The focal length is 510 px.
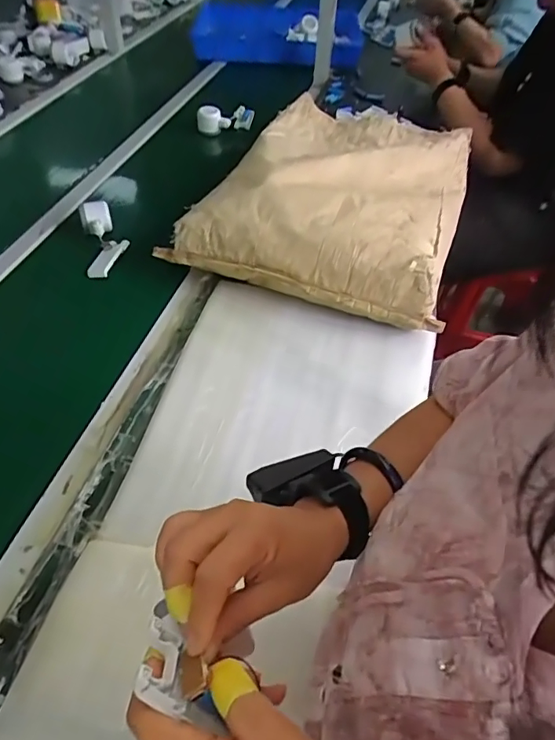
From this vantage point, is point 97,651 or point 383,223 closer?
point 97,651

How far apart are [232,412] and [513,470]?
516 mm

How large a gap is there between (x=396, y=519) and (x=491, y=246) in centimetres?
130.2

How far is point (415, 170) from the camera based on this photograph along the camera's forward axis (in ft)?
3.445

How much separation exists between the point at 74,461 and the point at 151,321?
0.440m

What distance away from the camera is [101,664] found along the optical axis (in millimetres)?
514

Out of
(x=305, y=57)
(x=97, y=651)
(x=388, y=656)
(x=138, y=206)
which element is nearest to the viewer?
(x=388, y=656)

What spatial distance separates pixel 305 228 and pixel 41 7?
138.5cm

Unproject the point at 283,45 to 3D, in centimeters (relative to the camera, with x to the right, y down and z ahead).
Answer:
(1.9, -100.4, 156.4)

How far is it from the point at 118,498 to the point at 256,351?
0.311m

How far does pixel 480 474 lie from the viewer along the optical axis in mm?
281

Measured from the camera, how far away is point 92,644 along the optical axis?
523 mm

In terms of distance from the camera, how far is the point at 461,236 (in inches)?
53.43

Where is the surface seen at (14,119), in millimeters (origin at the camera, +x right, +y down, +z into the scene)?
(-668, -637, 1276)

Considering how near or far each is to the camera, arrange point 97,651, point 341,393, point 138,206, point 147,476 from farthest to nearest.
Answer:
point 138,206 > point 341,393 > point 147,476 > point 97,651

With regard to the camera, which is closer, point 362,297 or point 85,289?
point 362,297

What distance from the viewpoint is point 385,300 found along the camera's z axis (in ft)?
2.656

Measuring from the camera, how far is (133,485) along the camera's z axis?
2.110 ft

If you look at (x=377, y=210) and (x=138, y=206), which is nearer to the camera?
(x=377, y=210)

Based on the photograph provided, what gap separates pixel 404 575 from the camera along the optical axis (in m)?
0.294

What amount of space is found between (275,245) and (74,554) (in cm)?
52.2

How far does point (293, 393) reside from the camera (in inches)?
31.01

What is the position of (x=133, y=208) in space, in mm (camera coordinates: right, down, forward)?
(-524, -588, 1837)
